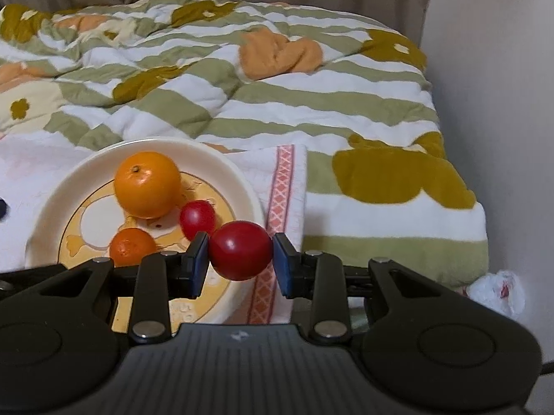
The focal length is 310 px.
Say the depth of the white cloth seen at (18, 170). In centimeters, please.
32.2 cm.

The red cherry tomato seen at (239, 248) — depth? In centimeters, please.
13.2 cm.

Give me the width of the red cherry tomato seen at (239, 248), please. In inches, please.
1.1 in.

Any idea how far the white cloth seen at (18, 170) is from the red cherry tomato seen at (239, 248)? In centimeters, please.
33.9 cm.

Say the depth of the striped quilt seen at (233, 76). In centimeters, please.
70.4 cm.

